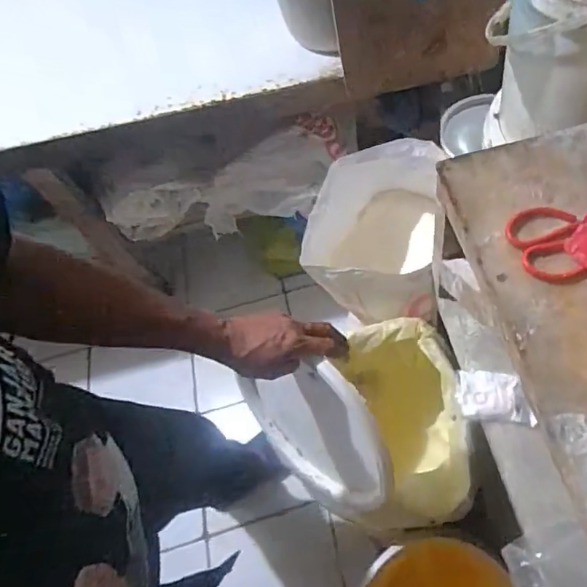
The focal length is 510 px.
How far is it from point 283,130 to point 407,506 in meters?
0.86

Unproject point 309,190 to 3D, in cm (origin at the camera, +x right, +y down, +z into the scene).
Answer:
(4.2, -25.0, 121.2)

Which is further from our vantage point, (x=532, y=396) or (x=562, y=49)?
(x=562, y=49)

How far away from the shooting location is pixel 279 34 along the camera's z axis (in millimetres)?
1063

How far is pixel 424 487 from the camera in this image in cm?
90.4

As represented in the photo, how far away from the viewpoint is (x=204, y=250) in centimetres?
166.2

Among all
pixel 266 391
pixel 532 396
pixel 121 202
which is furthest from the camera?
pixel 121 202

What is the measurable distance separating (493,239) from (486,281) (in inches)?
2.12

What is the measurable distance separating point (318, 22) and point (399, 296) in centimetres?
57.3

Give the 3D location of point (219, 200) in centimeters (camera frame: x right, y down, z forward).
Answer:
(-17.5, -23.3, 128.2)

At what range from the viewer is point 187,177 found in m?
1.34

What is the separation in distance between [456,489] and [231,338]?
512 millimetres

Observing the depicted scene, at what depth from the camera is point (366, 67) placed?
97.1cm

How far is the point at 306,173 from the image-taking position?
4.242 feet

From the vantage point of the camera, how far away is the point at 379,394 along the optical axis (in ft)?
4.09

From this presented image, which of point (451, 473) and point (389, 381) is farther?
point (389, 381)

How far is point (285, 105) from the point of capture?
1.06 meters

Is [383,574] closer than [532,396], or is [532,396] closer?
[532,396]

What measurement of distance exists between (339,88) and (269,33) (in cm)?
23.6

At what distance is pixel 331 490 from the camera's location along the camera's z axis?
83.1cm

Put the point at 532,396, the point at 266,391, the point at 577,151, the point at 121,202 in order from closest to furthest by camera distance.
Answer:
the point at 532,396, the point at 577,151, the point at 266,391, the point at 121,202

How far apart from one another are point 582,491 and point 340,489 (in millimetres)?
426

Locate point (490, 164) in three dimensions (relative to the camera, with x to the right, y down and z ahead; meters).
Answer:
(0.259, -0.169, 0.624)
